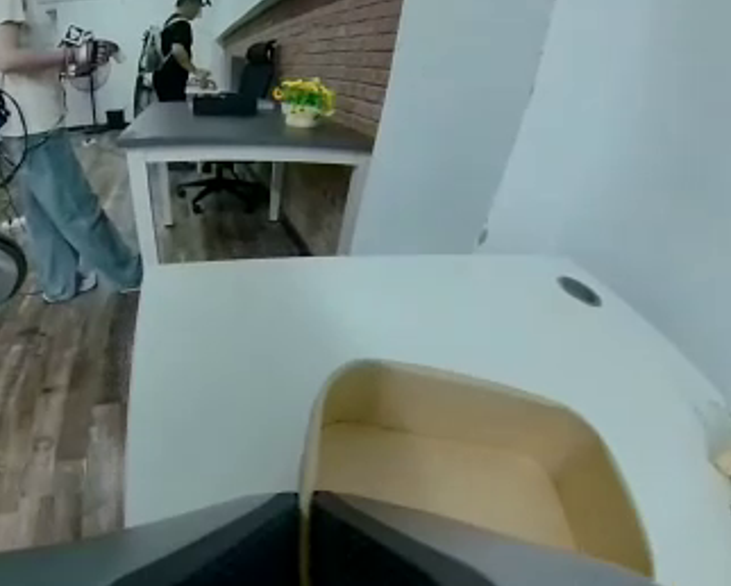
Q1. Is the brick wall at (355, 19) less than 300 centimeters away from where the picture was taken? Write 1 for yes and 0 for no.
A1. 1

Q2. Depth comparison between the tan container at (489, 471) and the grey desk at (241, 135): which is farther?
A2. The grey desk.

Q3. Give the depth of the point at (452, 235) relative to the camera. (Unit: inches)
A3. Roughly 24.4 inches.

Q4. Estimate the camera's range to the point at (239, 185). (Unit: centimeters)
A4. Roughly 244.5 centimeters.

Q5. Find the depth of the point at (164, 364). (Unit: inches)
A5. Roughly 7.6 inches.

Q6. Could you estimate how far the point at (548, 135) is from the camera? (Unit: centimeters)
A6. Roughly 48.7 centimeters.

